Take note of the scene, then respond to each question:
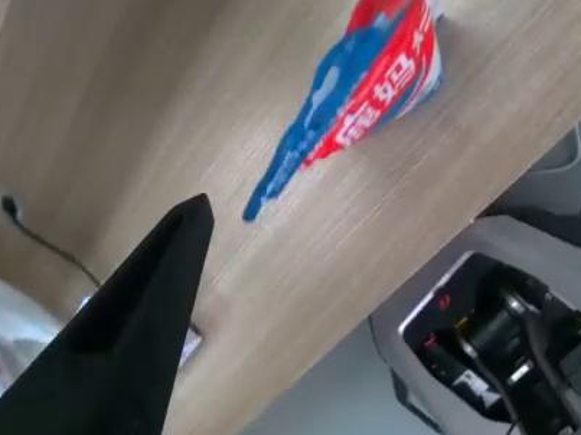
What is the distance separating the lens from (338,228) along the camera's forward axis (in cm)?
43.6

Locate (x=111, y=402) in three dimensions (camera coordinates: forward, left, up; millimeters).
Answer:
(76, 27, -29)

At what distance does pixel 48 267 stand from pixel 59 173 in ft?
0.42

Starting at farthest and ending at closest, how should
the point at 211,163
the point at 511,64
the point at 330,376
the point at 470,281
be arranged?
1. the point at 330,376
2. the point at 470,281
3. the point at 211,163
4. the point at 511,64

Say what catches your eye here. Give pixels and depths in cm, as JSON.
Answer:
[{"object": "pouch", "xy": [366, 81], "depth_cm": 25.0}]

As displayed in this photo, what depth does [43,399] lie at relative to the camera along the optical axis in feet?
0.24

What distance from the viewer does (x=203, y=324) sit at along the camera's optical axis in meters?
0.54

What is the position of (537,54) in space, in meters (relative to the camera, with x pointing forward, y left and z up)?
(0.328, -0.183, 0.122)

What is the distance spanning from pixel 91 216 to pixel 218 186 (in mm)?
180

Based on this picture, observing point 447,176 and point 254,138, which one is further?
point 254,138

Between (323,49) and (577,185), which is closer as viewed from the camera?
(323,49)

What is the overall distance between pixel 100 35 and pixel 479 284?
31.65 inches

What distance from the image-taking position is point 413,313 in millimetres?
1006

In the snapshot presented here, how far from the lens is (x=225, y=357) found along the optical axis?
0.54 meters

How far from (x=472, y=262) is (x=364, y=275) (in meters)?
0.60

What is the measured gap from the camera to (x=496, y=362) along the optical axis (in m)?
0.93

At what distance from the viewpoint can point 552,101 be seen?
331mm

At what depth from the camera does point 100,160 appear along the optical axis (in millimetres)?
544
